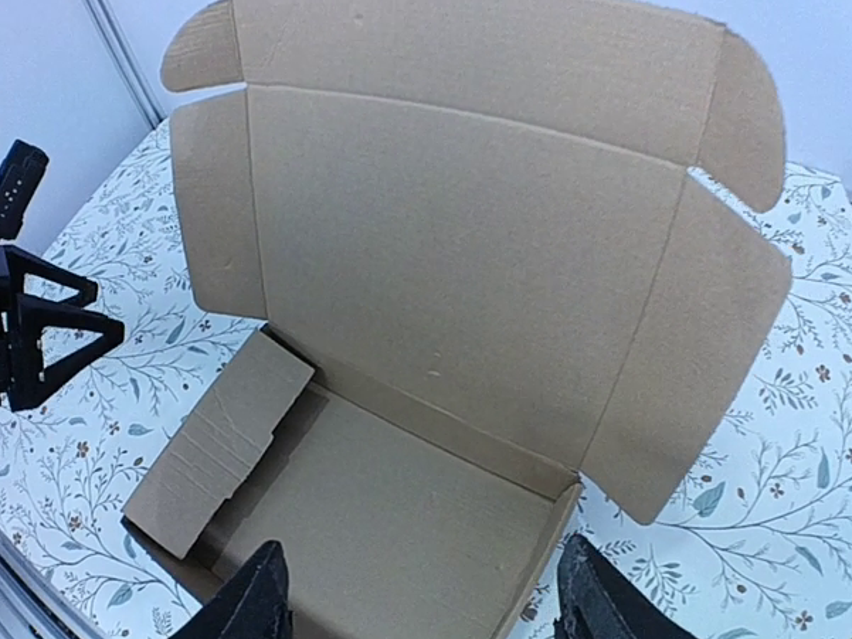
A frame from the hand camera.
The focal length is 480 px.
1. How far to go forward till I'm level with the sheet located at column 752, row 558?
95 mm
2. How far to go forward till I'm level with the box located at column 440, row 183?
167 mm
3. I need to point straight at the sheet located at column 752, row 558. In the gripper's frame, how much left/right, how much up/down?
right: 236 mm and down: 176 mm
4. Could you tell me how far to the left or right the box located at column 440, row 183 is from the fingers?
right: 11 mm
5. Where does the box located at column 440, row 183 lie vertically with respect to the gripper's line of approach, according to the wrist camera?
up: 50 mm
